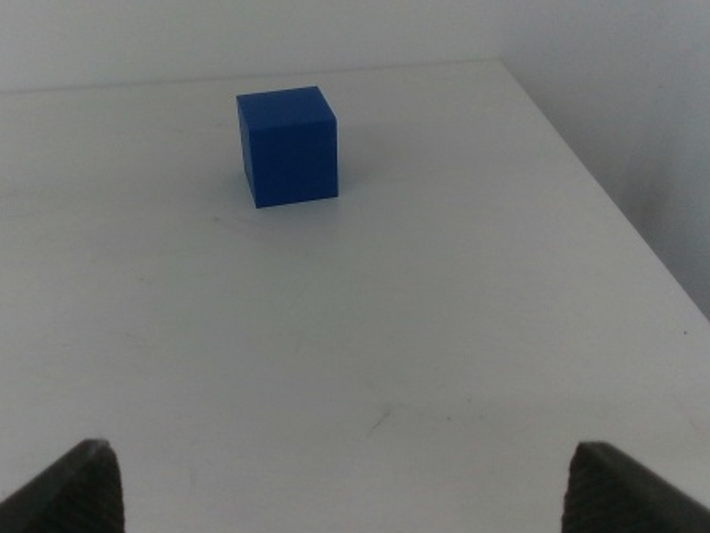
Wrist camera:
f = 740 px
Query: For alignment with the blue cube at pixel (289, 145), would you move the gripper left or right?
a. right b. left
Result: b.
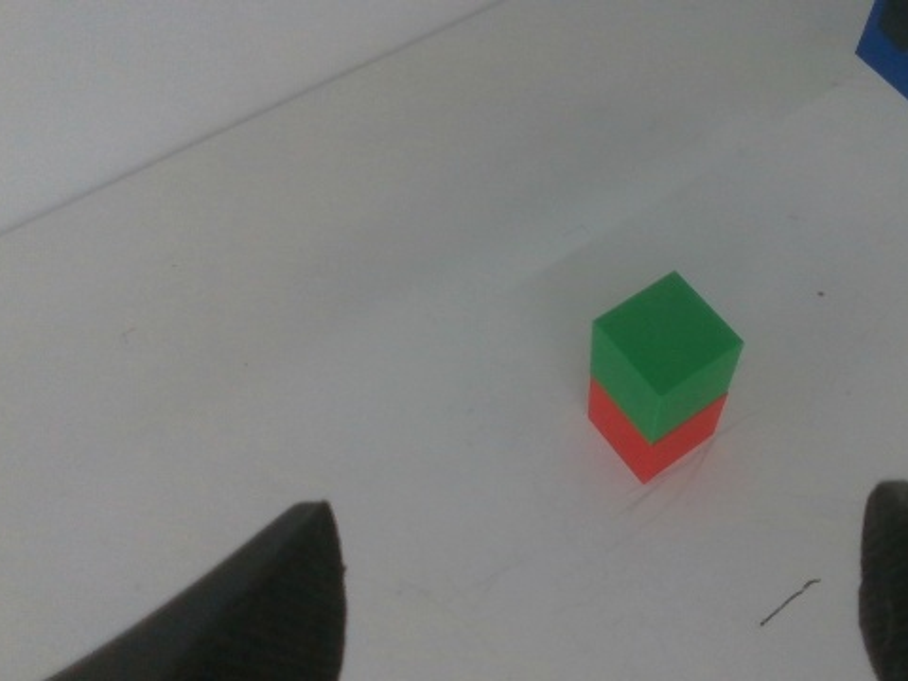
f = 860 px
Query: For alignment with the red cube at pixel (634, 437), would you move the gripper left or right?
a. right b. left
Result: a.
